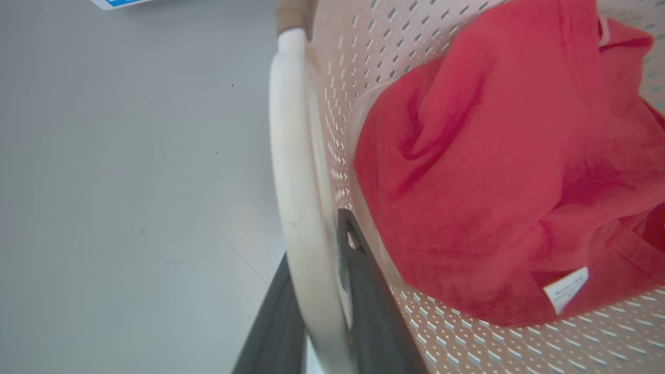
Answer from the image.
### Determine whether the spot at (240, 48) is located at a distance greater than 4 inches from the camera. (yes/no)
yes

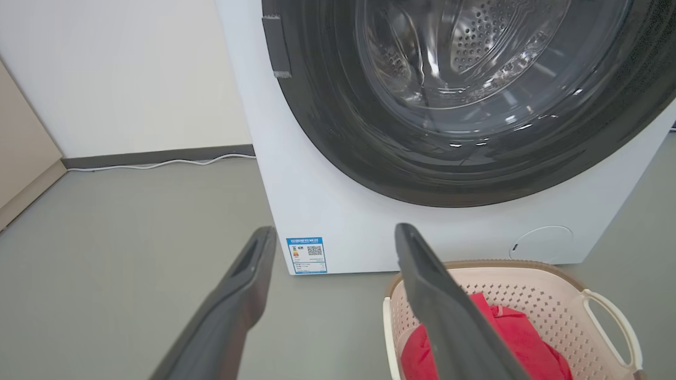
### Determine whether the spot at (42, 146) is located at a distance greater than 20 inches from the camera. (yes/no)
yes

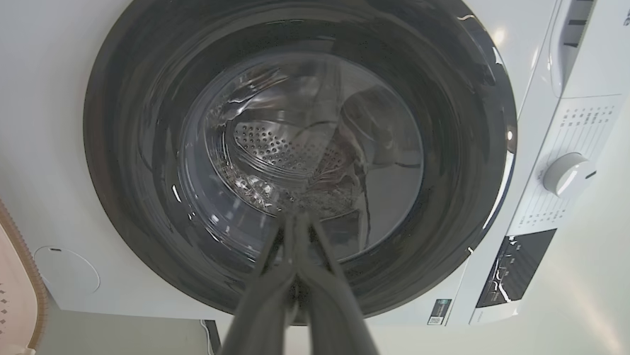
### Determine whether the spot at (462, 47) is located at a distance greater than 7.6 inches from the camera. (yes/no)
yes

